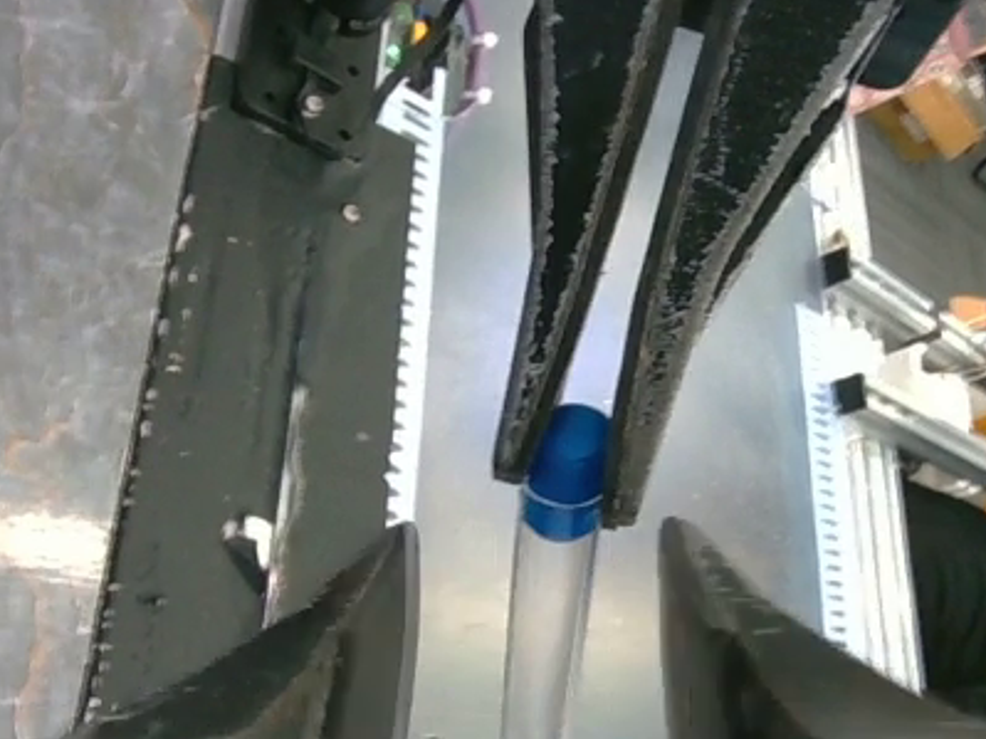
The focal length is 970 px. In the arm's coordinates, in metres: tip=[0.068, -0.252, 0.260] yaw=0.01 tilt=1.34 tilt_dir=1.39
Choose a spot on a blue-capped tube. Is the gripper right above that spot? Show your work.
Blue-capped tube: pixel (559, 510)
Going straight down, the gripper lands at: (65, 689)
Gap right in the picture ≈ -0.008 m, ignoring height (the point only appears right of the landing spot because of the viewpoint)
Gap up in the picture ≈ -0.002 m
Picture right, in the arm's axes = (cos(yaw), sin(yaw)) = (cos(0.01), sin(0.01)) = (1.000, 0.010)
Picture up, in the arm's axes = (-sin(yaw), cos(yaw)) = (-0.010, 1.000)
Move = gap right · picture right + gap up · picture up = -0.008 · (1.000, 0.010) + (-0.002) · (-0.010, 1.000) = (-0.008, -0.002) m
New position = tip + move = (0.068, -0.252) + (-0.008, -0.002) = (0.060, -0.254) m
Length of the move = √((-0.008)² + (-0.002)²) = 0.008 m
Lined up (within 0.02 m)? 0.008 < 0.02, so yes
